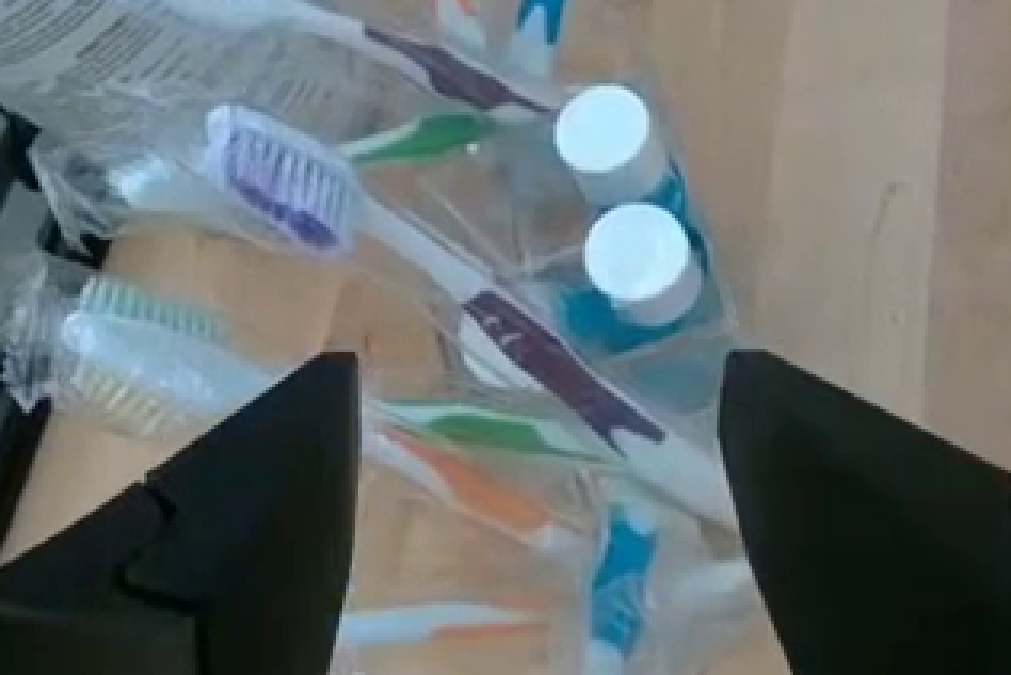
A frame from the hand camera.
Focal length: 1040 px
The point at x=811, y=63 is 0.0 inches above the table.
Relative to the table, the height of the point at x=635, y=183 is 3.4 inches.
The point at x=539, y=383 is 3.7 inches above the table.
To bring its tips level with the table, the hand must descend 7.7 inches.
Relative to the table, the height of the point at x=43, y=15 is 5.3 inches.
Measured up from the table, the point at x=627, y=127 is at 3.7 inches.
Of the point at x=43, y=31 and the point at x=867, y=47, the point at x=867, y=47 is lower.
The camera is 11.7 inches above the table.
